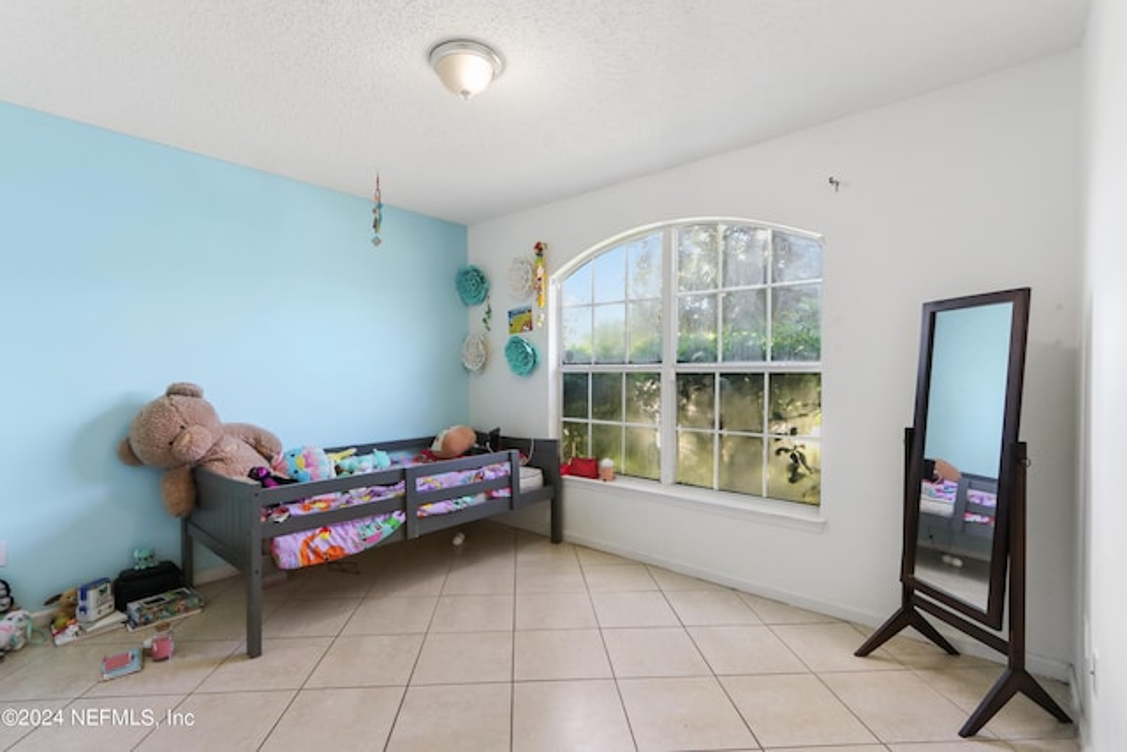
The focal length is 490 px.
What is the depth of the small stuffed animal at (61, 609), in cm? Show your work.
Opposite edges: (76, 588), (50, 633)
Physical size ~ 23.7 cm
Size in pixels = sqrt((76 - 50)**2 + (633 - 588)**2) = 52 px
Distance from the camera = focal length * physical size / size in pixels = 490 * 23.7 / 52 = 223.3 cm
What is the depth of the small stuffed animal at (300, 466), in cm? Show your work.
Opposite edges: (273, 470), (334, 462)
Physical size ~ 30.9 cm
Size in pixels = sqrt((334 - 273)**2 + (470 - 462)**2) = 62 px
Distance from the camera = focal length * physical size / size in pixels = 490 * 30.9 / 62 = 244.2 cm
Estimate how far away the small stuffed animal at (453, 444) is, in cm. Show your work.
Opposite edges: (431, 452), (475, 431)
Physical size ~ 34.1 cm
Size in pixels = sqrt((475 - 431)**2 + (452 - 431)**2) = 49 px
Distance from the camera = focal length * physical size / size in pixels = 490 * 34.1 / 49 = 341.0 cm
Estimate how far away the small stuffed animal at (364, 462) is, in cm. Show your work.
Opposite edges: (335, 468), (390, 457)
Physical size ~ 31.7 cm
Size in pixels = sqrt((390 - 335)**2 + (468 - 457)**2) = 56 px
Distance from the camera = focal length * physical size / size in pixels = 490 * 31.7 / 56 = 277.4 cm
